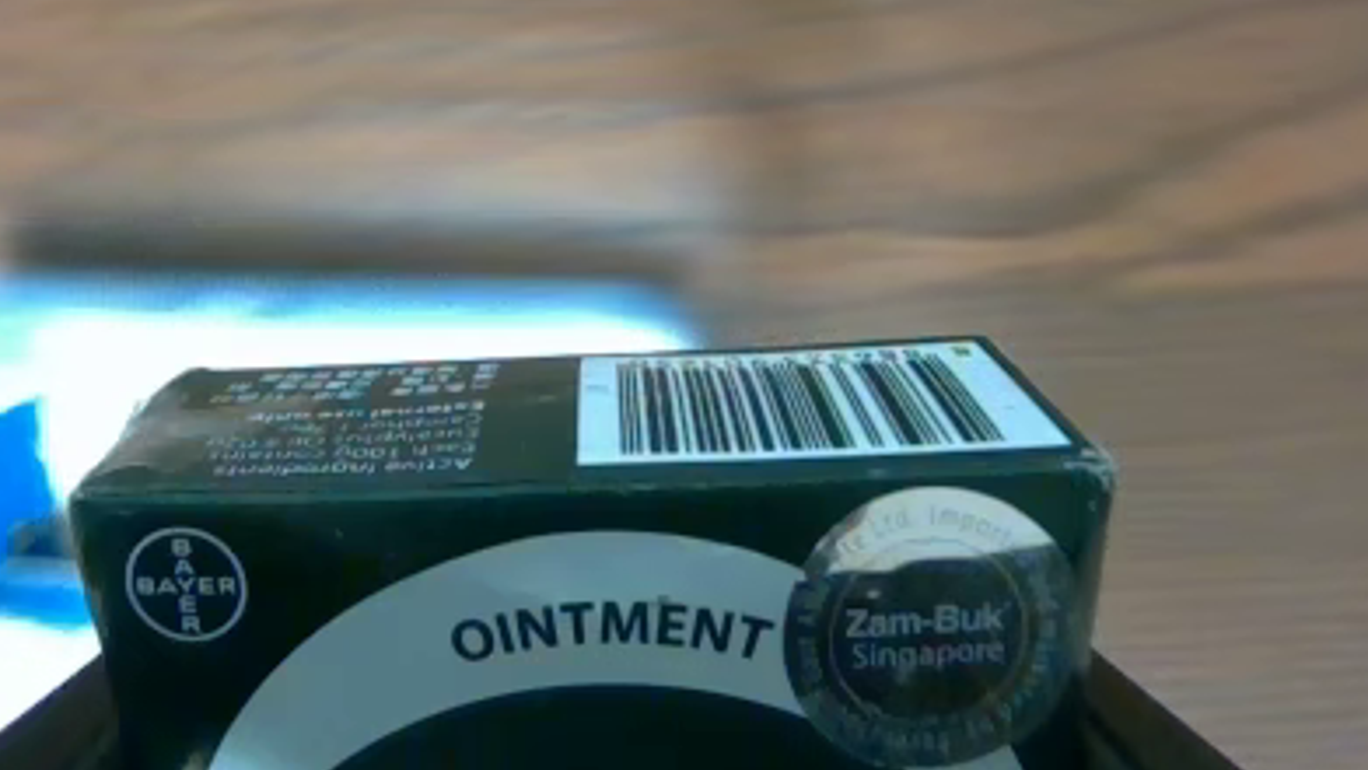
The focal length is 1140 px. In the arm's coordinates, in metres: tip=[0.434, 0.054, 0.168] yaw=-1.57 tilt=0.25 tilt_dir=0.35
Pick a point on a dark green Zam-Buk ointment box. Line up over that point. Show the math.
Dark green Zam-Buk ointment box: at (596, 635)
Spot straight below the gripper: (610, 699)
Error right in the picture ≈ 0.001 m
Error up in the picture ≈ 0.020 m
Picture right, in the arm's axes = (cos(yaw), sin(yaw)) = (cos(-1.57), sin(-1.57)) = (0.001, -1.000)
Picture up, in the arm's axes = (-sin(yaw), cos(yaw)) = (1.000, 0.001)
Move = error right × picture right + error up × picture up = 0.001 × (0.001, -1.000) + 0.020 × (1.000, 0.001) = (0.020, -0.001) m
Target = tip + move = (0.434, 0.054) + (0.020, -0.001) = (0.454, 0.053) m
Length of the move = √(0.020² + (-0.001)²) = 0.02002 m
Lined up before moving (within 0.02 m)? 0.02002 ≥ 0.02, so no
